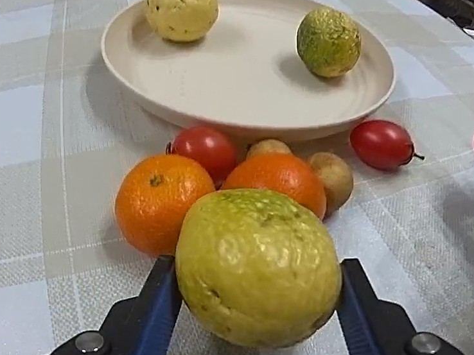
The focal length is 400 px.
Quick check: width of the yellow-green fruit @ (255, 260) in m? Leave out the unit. 0.045
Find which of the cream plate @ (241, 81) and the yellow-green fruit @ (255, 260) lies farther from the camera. cream plate
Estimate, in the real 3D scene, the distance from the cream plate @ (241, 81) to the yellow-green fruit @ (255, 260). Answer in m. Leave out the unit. 0.176
